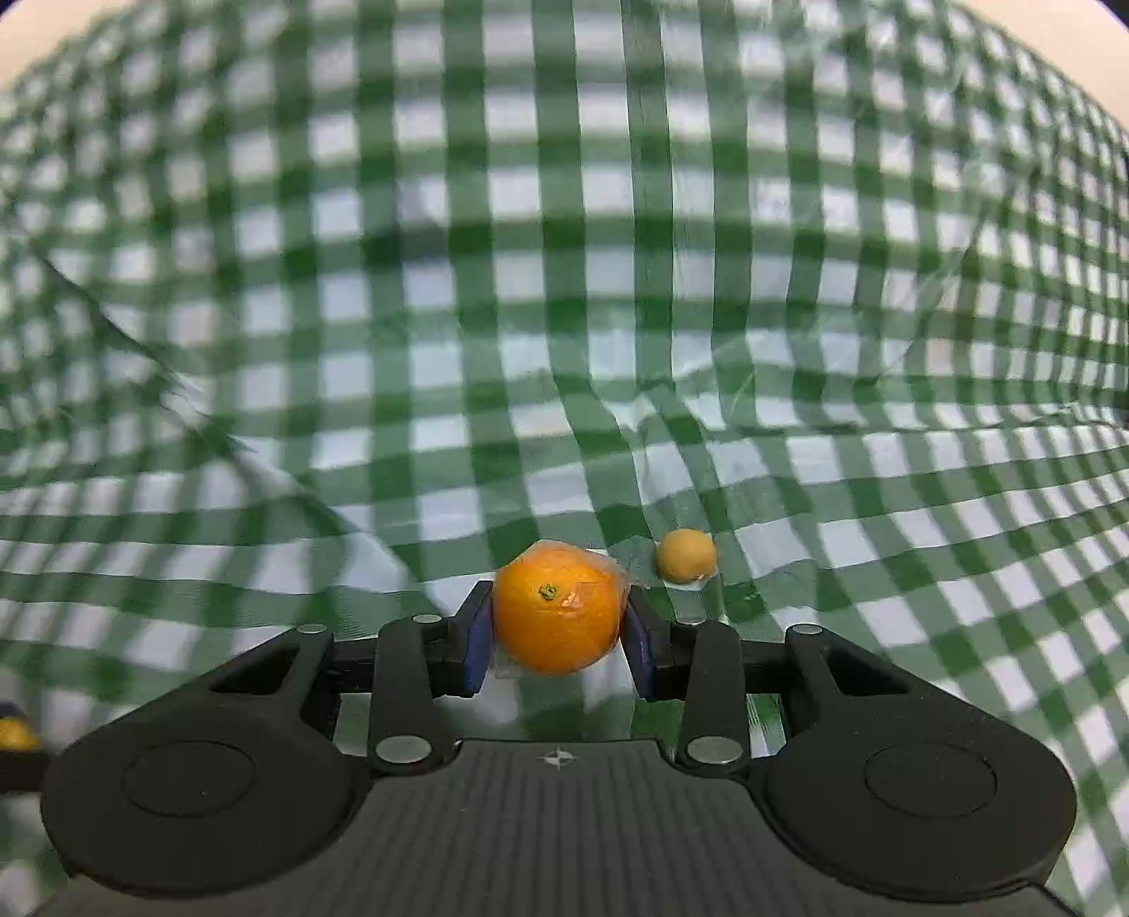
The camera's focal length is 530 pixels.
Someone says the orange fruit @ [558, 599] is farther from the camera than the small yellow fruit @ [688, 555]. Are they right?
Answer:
No
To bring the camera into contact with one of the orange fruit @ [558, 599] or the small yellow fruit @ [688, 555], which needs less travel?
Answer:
The orange fruit
